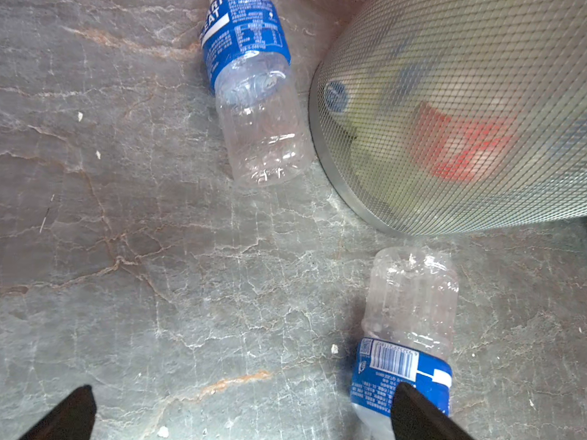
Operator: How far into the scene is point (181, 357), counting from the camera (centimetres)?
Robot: 19.5 cm
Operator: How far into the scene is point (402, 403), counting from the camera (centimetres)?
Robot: 9.5 cm
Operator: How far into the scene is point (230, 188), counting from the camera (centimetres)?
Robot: 24.0 cm
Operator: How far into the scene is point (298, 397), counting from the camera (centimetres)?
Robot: 23.2 cm
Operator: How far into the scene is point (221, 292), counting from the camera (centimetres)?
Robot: 21.9 cm
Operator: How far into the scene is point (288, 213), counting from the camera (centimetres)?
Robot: 26.3 cm
